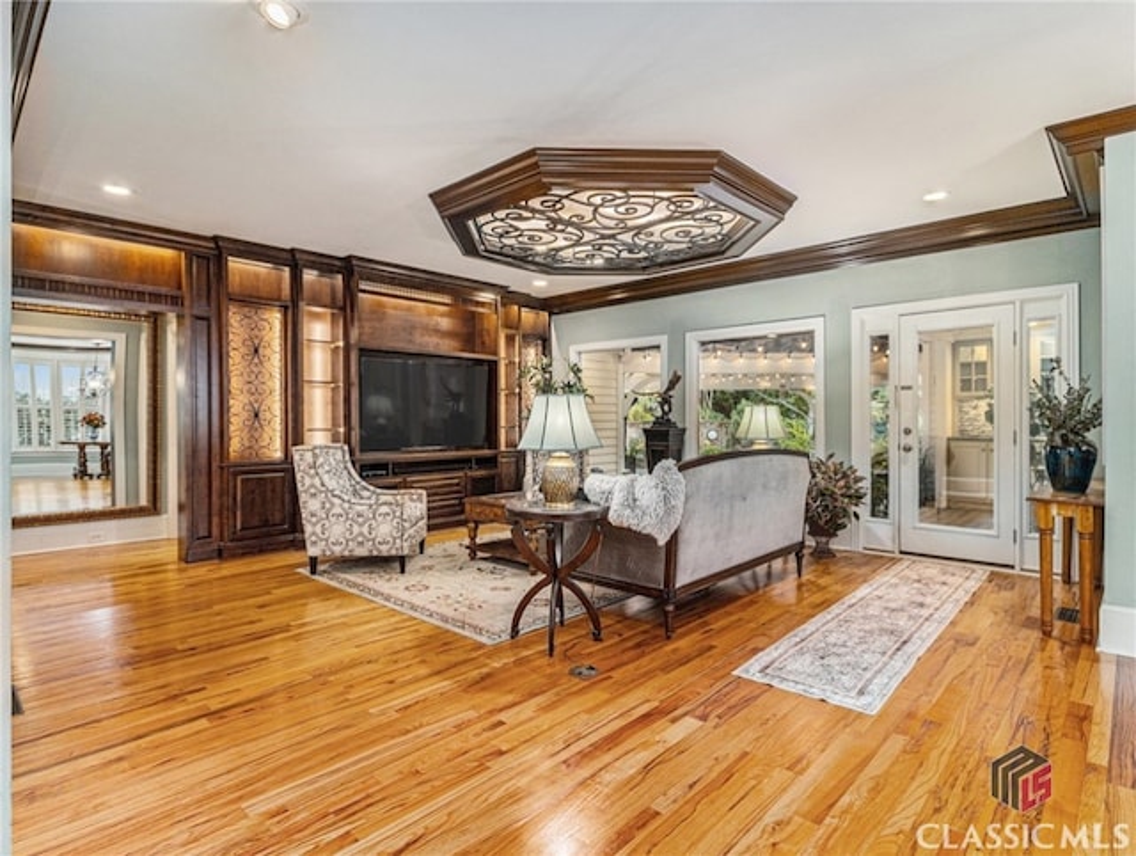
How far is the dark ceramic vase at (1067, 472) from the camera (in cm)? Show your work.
Edges: (1044, 463), (1096, 463)
Actual size ≈ 27.1 cm
Apparent size = 1096 − 1044 = 52 px
Focal length ≈ 630 px
Depth = focal length × actual size / apparent size = 630 × 27.1 / 52 = 328.3 cm
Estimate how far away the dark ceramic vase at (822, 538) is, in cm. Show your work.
Edges: (818, 523), (818, 559)
Actual size ≈ 28.9 cm
Apparent size = 559 − 523 = 36 px
Depth = focal length × actual size / apparent size = 630 × 28.9 / 36 = 505.8 cm
